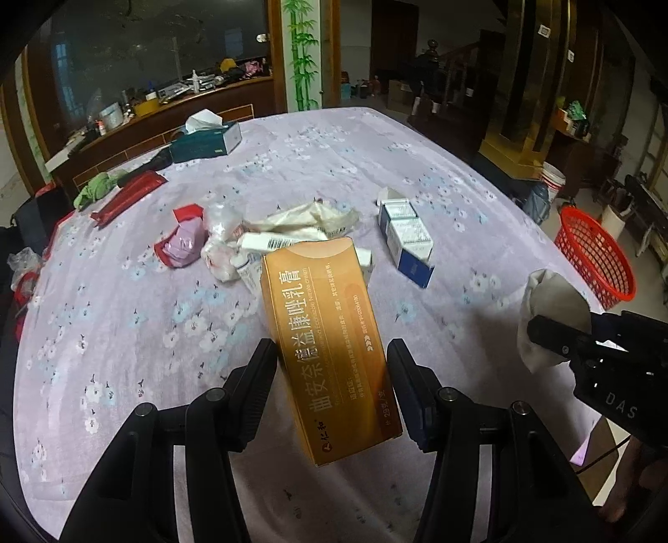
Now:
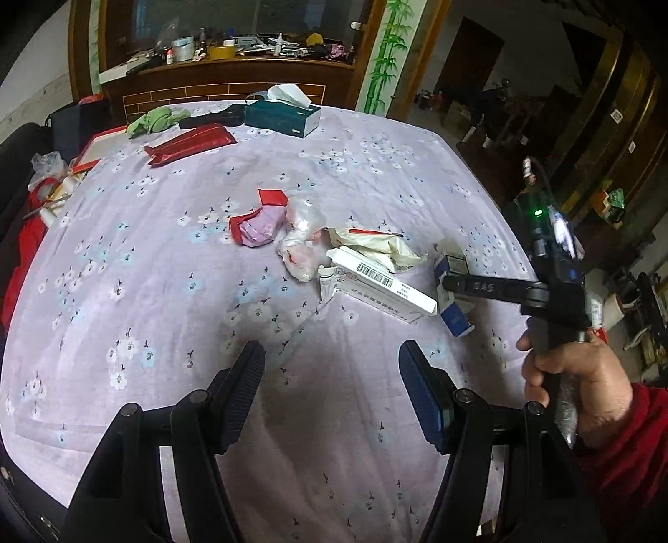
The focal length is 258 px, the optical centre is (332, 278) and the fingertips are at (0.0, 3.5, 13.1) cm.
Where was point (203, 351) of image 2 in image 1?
[151, 377]
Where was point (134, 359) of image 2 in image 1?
[100, 402]
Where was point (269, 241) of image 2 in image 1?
[196, 255]
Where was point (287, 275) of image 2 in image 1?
[216, 281]
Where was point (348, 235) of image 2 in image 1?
[265, 220]
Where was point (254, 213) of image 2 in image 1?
[173, 233]
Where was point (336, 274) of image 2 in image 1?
[253, 261]
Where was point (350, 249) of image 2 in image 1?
[268, 232]
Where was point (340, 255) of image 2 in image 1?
[249, 239]
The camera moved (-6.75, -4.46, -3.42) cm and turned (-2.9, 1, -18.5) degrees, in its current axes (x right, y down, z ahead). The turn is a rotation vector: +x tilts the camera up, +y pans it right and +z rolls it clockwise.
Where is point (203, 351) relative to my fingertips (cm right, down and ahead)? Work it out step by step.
Match in image 1: (151, 377)
Lens distortion: too large to triangulate
Depth by eye ≈ 21.4 cm
Right of the camera ≈ -12.1 cm
Down from the camera ≈ 6.9 cm
Offset = (right, down, depth) - fingertips = (-12.1, 6.9, 21.4) - (0.0, 3.5, 13.1) = (-12.1, 3.4, 8.3) cm
Between the fingers? no
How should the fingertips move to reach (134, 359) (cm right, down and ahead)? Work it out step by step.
Match in image 1: (100, 402)
Lens distortion: too large to triangulate
Depth by eye ≈ 18.9 cm
Right of the camera ≈ -19.7 cm
Down from the camera ≈ 8.1 cm
Offset = (right, down, depth) - fingertips = (-19.7, 8.1, 18.9) - (0.0, 3.5, 13.1) = (-19.7, 4.6, 5.8) cm
Between the fingers? no
